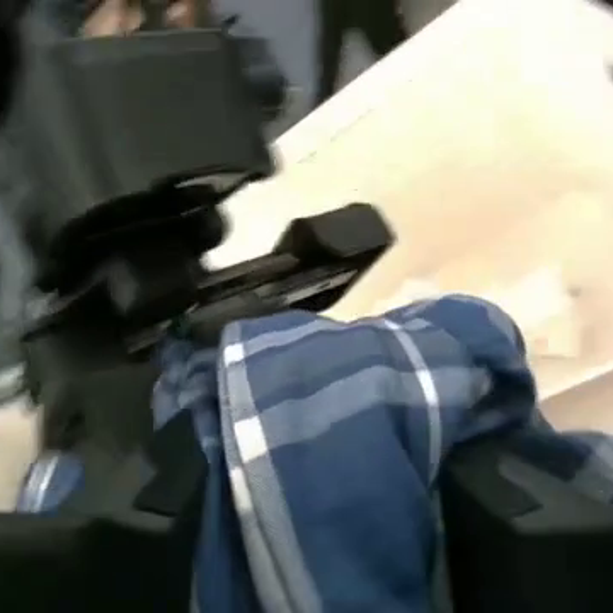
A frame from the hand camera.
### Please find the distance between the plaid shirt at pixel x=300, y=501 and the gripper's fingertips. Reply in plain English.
My estimate: 3.7 cm.

